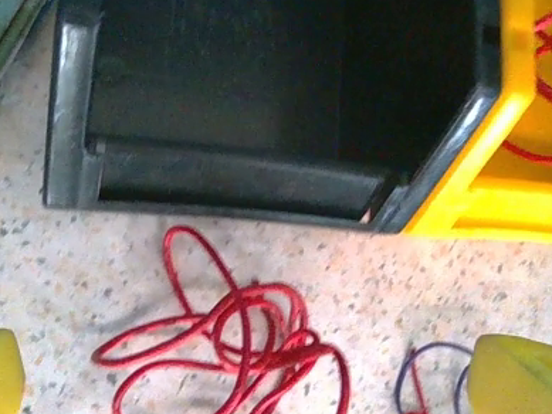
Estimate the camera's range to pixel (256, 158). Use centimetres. 16.5 centimetres
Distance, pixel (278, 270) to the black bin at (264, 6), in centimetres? 10.3 centimetres
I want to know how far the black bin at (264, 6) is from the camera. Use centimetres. 21.3 centimetres
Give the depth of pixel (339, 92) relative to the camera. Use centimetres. 22.3 centimetres
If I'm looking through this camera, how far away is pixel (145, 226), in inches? 7.7 inches
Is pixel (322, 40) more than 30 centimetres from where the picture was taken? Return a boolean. false
